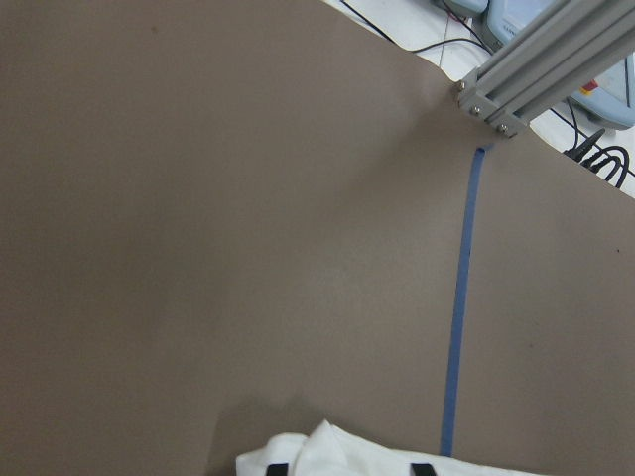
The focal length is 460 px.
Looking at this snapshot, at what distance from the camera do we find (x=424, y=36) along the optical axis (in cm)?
61.8

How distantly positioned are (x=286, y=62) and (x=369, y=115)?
78 millimetres

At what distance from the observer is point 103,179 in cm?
26.8

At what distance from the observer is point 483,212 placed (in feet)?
1.296

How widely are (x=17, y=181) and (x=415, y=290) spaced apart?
0.258 meters

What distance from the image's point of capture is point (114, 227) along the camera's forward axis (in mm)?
261

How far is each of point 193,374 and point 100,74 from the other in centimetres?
19.3

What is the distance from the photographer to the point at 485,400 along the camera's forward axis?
0.331 metres

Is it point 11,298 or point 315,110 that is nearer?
point 11,298

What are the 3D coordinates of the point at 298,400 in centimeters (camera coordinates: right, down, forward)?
(-1.2, 9.4, 27.3)

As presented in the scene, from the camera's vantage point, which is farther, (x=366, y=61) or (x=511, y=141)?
(x=511, y=141)

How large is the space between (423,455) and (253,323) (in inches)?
5.36

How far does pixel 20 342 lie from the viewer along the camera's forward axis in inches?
8.82

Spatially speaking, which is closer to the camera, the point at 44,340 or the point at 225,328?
the point at 44,340

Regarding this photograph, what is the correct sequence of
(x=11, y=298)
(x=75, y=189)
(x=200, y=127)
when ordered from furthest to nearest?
(x=200, y=127), (x=75, y=189), (x=11, y=298)

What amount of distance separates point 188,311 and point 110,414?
0.209 ft

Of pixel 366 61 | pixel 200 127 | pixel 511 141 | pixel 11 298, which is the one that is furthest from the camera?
pixel 511 141

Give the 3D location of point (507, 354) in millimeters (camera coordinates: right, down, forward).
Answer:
(145, 87, 354)

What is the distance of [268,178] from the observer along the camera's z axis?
0.316 metres

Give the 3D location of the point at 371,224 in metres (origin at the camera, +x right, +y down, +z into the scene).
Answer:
(0.039, -0.012, 0.340)

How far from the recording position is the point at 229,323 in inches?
10.65

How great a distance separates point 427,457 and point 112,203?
24.6 cm

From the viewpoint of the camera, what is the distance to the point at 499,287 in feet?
1.228
